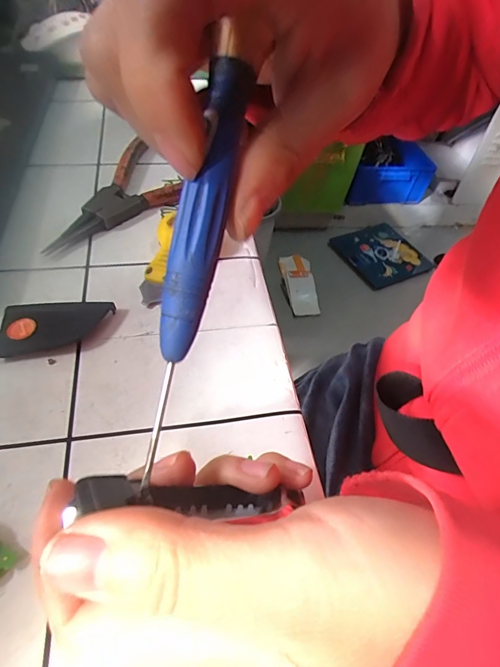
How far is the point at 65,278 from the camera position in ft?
0.79

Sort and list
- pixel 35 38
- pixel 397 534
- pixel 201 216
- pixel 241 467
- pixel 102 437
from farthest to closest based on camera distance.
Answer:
pixel 35 38 > pixel 102 437 > pixel 241 467 > pixel 201 216 > pixel 397 534

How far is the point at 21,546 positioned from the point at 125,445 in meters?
0.05

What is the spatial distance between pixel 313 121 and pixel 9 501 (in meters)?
0.17

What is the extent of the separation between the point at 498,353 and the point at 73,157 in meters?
0.31

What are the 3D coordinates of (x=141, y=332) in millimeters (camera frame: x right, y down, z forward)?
(-57, 0, 215)

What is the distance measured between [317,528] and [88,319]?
16.9 centimetres

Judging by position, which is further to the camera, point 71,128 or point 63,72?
point 63,72

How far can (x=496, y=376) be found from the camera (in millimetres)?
162

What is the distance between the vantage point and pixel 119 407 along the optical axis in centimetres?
18.6

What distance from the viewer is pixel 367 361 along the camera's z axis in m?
0.37

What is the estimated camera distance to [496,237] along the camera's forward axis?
17.5cm

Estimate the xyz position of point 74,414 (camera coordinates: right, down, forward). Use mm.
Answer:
(-79, 36, 182)

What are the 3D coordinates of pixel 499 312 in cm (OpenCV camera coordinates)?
(10.0, -0.8, 16.4)

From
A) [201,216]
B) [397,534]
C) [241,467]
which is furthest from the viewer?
[241,467]

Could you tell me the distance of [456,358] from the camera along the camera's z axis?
0.598ft

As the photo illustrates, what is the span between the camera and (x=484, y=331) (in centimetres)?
17.0

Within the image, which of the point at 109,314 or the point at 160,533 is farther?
the point at 109,314

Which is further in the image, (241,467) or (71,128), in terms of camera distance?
(71,128)

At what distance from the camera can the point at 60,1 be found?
0.43 meters

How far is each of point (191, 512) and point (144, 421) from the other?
65 millimetres

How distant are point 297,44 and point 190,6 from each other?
38 mm

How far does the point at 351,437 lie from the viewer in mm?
315
